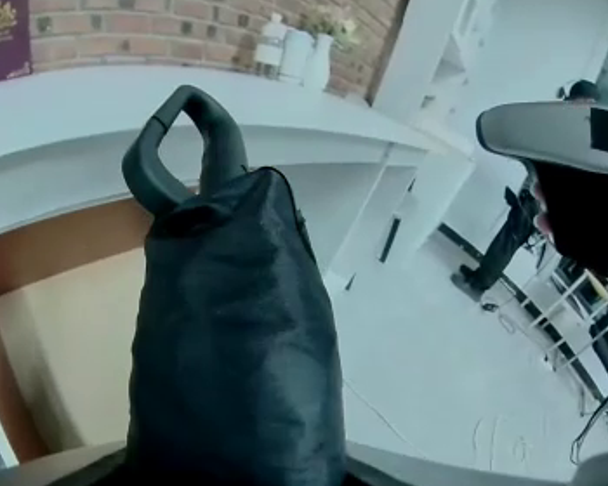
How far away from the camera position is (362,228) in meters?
1.07

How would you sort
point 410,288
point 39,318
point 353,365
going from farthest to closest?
point 410,288, point 353,365, point 39,318

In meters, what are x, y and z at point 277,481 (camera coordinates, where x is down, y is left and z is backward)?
(0.063, 0.003, -0.052)

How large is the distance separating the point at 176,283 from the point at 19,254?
0.875 feet

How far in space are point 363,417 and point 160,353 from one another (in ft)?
3.39

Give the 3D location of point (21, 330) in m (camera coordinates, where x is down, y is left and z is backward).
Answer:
(0.089, 0.335, -0.187)

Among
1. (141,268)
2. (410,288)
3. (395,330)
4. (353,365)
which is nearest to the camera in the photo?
(141,268)

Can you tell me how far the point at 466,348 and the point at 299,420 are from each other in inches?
71.11

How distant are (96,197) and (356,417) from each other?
1020 millimetres

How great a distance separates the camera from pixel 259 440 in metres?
0.06

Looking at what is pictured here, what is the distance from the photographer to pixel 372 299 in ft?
4.63

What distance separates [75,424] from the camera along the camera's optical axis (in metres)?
0.17

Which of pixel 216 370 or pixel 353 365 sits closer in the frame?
pixel 216 370

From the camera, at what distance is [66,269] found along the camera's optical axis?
10.02 inches

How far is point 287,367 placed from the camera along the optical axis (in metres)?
0.07

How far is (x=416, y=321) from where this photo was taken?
1.44 m

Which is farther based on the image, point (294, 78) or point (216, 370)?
point (294, 78)

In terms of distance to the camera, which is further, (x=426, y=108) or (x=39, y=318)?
(x=426, y=108)

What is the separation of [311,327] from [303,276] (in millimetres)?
17

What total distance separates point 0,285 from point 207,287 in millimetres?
332

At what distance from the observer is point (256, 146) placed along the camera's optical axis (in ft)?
1.15

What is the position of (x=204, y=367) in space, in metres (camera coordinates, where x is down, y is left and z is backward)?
(0.034, 0.027, -0.063)

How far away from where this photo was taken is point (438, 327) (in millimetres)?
1497
